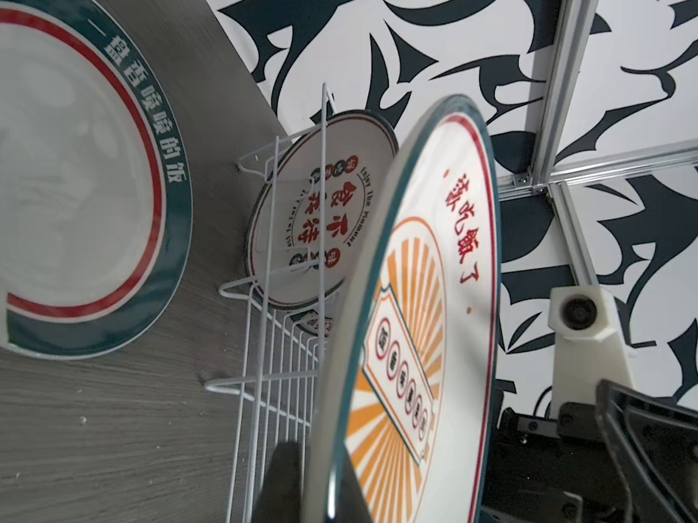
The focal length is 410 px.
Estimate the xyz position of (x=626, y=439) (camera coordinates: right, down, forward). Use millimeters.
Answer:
(126, 76, 209)

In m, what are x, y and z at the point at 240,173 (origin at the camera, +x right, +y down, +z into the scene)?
(-0.128, -0.098, 0.464)

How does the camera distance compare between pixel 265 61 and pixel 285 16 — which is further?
pixel 265 61

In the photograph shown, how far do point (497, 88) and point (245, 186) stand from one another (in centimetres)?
44.5

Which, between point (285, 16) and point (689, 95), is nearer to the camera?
point (285, 16)

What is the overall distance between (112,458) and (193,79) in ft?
1.04

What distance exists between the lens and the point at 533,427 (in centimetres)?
26.4

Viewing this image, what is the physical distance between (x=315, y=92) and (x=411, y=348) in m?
0.55

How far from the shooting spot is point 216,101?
42.7cm

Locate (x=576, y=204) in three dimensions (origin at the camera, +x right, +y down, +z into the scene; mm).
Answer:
(441, -109, 856)

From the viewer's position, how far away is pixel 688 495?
21.0cm

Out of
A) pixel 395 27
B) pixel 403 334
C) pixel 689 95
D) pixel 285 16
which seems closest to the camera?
pixel 403 334

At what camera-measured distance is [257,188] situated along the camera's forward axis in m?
0.50

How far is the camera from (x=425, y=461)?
18.2 cm

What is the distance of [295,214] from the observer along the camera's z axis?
43.8cm

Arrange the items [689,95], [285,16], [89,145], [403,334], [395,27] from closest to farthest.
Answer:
[403,334], [89,145], [285,16], [395,27], [689,95]

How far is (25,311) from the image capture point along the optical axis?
0.593 feet

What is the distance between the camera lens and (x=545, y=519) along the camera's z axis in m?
0.23

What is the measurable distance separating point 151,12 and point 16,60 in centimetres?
17.0

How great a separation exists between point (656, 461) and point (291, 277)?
0.27 m

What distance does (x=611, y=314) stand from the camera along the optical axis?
0.28 m

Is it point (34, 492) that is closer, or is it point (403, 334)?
point (403, 334)

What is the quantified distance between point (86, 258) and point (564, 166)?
0.87 metres
